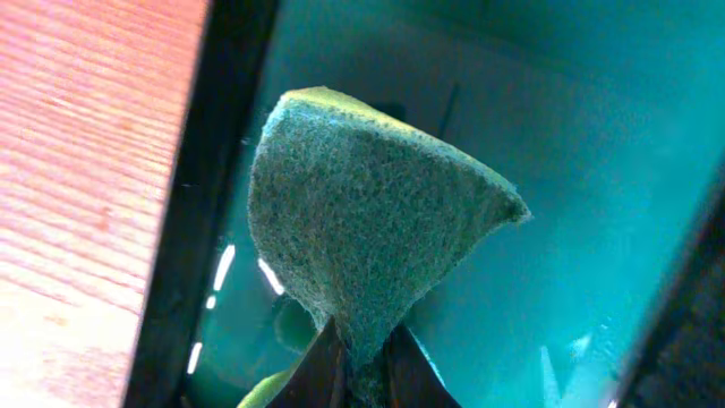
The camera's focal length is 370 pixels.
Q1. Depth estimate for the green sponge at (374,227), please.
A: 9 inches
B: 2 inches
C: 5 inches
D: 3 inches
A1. D: 3 inches

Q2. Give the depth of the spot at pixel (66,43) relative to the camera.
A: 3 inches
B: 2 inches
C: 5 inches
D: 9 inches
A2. C: 5 inches

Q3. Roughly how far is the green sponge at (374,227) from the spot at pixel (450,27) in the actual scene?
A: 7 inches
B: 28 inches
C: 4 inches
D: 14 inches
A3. C: 4 inches

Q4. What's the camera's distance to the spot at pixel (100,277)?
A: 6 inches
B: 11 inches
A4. A: 6 inches

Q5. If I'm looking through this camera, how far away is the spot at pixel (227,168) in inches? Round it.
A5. 5 inches

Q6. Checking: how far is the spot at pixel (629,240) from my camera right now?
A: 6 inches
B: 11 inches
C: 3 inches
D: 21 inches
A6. A: 6 inches

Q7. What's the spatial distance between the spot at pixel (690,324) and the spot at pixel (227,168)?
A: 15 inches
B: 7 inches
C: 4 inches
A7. B: 7 inches

